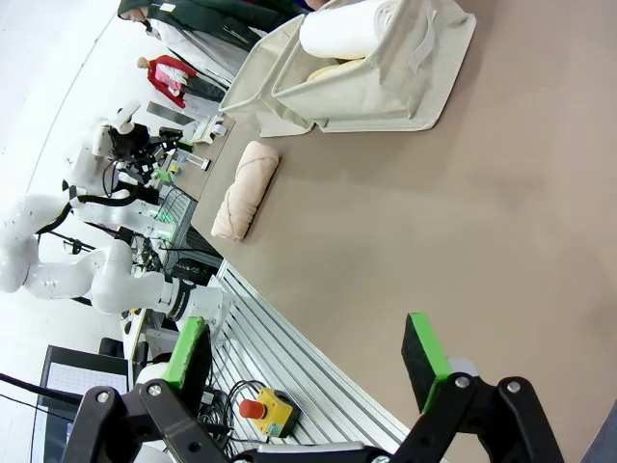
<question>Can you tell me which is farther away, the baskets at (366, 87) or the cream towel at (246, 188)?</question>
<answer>The cream towel.</answer>
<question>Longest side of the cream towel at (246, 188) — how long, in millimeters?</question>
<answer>Approximately 214 mm.</answer>
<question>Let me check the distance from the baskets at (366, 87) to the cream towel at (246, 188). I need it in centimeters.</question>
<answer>Approximately 38.3 cm.</answer>
